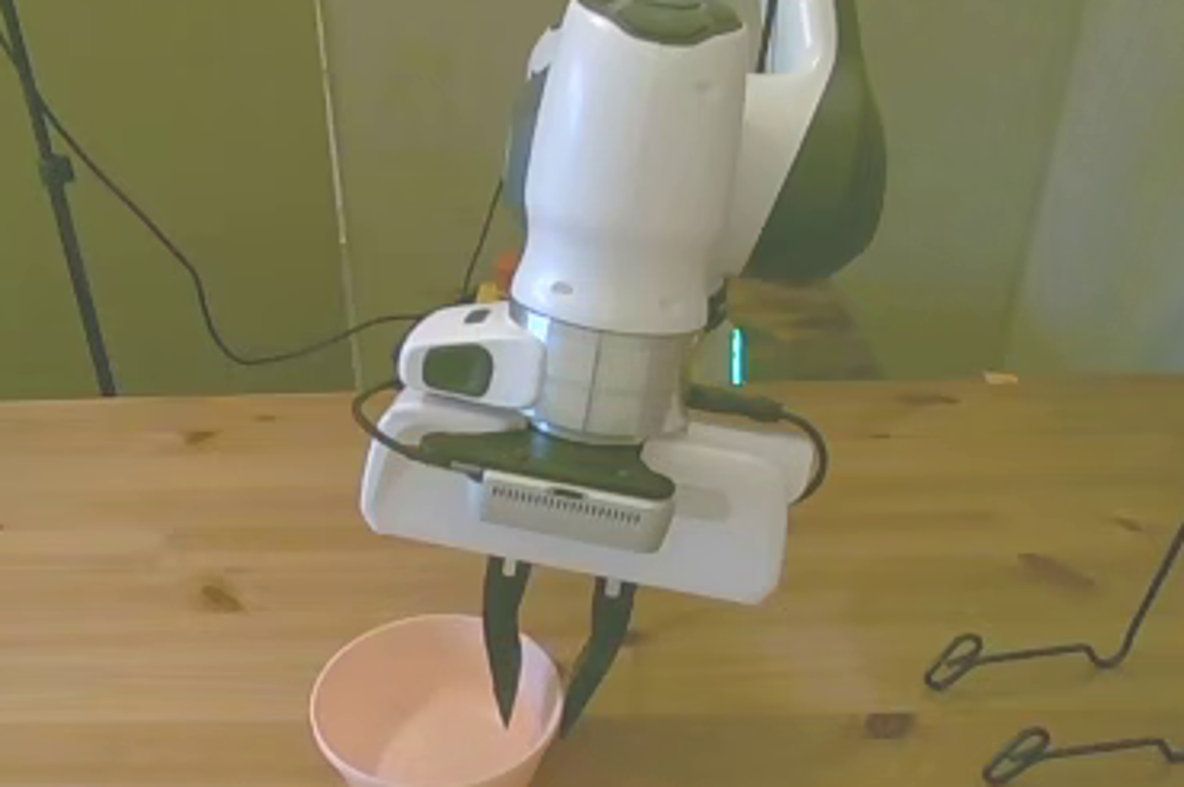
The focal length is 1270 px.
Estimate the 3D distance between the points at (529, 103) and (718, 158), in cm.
10.1
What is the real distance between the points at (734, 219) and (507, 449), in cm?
14.9
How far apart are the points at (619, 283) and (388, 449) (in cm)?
13.6
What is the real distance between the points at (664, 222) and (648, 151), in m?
0.03
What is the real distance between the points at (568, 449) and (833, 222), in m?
0.16
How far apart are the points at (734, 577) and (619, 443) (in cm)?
8.4
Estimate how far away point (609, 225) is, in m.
0.51
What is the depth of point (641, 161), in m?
0.49
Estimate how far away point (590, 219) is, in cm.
50.8
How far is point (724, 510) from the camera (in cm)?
57.0
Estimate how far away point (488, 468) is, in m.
0.58
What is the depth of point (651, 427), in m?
0.55
